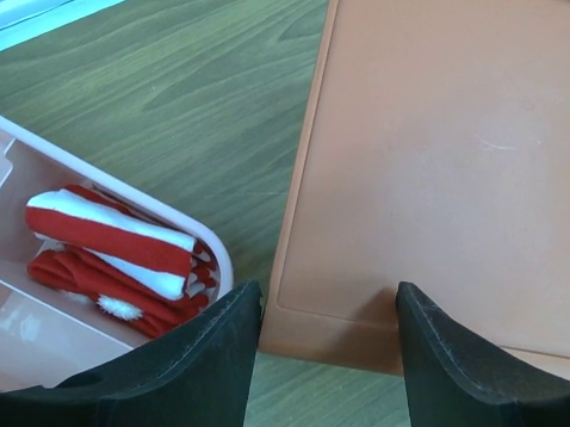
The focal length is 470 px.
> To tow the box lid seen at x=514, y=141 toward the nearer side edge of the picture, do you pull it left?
no
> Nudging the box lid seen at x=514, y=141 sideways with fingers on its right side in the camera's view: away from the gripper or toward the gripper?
toward the gripper
